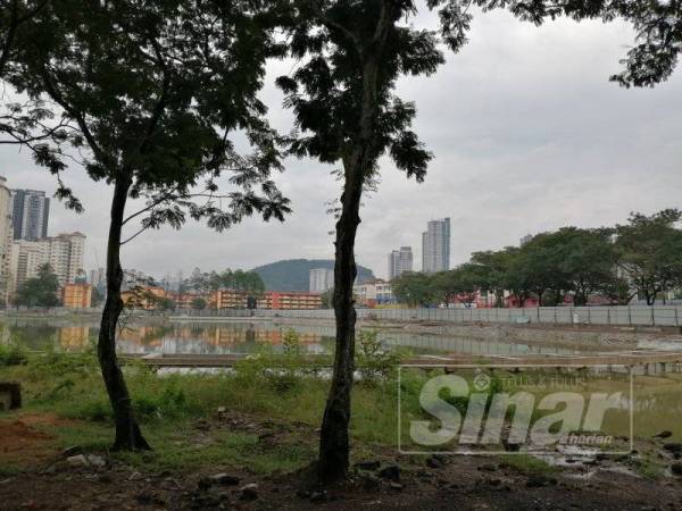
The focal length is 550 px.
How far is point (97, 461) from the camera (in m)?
4.992
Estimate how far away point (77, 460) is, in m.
4.918
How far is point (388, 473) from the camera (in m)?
4.598
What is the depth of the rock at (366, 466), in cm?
487.3
